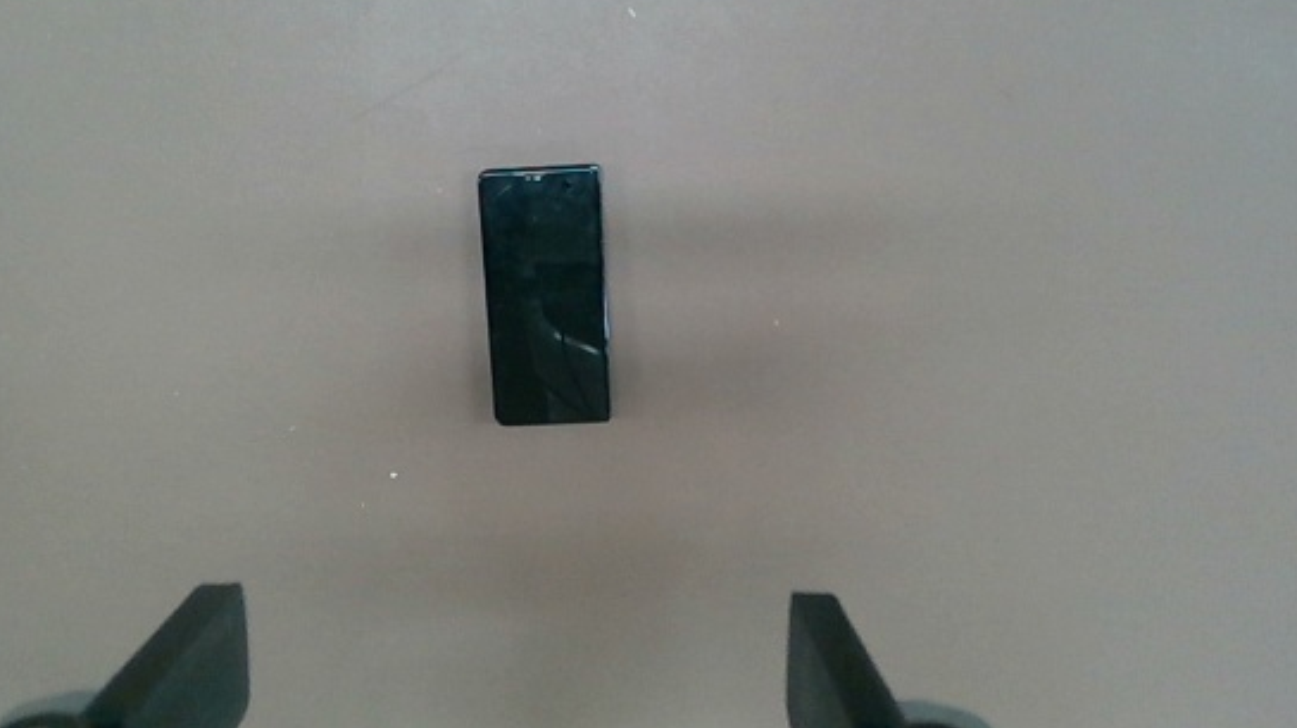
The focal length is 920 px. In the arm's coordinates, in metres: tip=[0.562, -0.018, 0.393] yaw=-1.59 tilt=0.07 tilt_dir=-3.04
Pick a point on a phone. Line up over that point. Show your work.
Phone: at (541, 212)
Spot straight below the gripper: (555, 257)
Offset right in the picture ≈ -0.007 m
Offset up in the picture ≈ 0.026 m
Picture right, in the arm's axes = (cos(yaw), sin(yaw)) = (cos(-1.59), sin(-1.59)) = (-0.019, -1.000)
Picture up, in the arm's axes = (-sin(yaw), cos(yaw)) = (1.000, -0.019)
Move = offset right * picture right + offset up * picture up = -0.007 * (-0.019, -1.000) + 0.026 * (1.000, -0.019) = (0.026, 0.007) m
New position = tip + move = (0.562, -0.018) + (0.026, 0.007) = (0.588, -0.011) m
Length of the move = sqrt(0.026^2 + 0.007^2) = 0.027 m
Lined up to begin with (within 0.02 m)? 0.027 >= 0.02, so no
